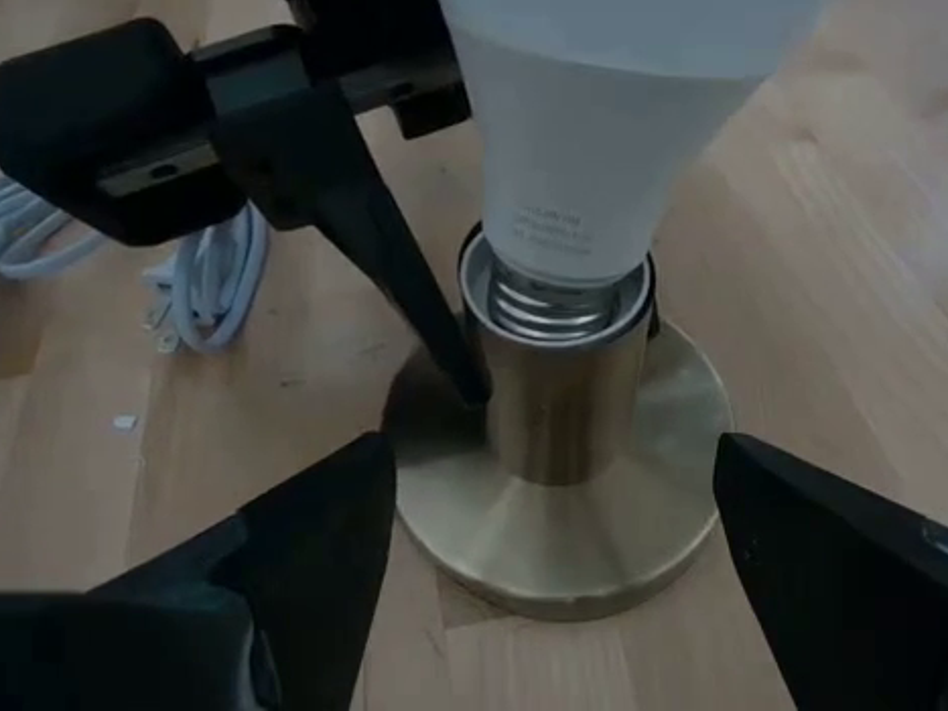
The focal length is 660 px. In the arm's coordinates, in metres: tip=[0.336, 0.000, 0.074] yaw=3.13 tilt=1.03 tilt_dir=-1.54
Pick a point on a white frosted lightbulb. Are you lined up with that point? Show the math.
White frosted lightbulb: at (618, 102)
Going straight down, the gripper lands at: (551, 592)
Offset right in the picture ≈ 0.010 m
Offset up in the picture ≈ 0.028 m
Picture right, in the arm's axes = (cos(yaw), sin(yaw)) = (cos(3.13), sin(3.13)) = (-1.000, 0.012)
Picture up, in the arm's axes = (-sin(yaw), cos(yaw)) = (-0.012, -1.000)
Move = offset right × picture right + offset up × picture up = 0.010 × (-1.000, 0.012) + 0.028 × (-0.012, -1.000) = (-0.010, -0.028) m
Target = tip + move = (0.336, 0.000) + (-0.010, -0.028) = (0.326, -0.028) m
Length of the move = √((-0.010)² + (-0.028)²) = 0.030 m
Lined up (within 0.02 m)? 0.030 ≥ 0.02, so no
